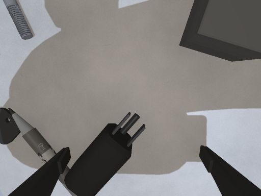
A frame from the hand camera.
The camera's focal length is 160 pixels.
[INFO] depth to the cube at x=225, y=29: 3.1 in.
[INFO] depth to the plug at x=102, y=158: 4.0 in.
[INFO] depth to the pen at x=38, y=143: 5.0 in.
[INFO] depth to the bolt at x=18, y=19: 4.4 in.
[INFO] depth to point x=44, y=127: 5.3 in.
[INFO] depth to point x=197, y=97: 4.9 in.
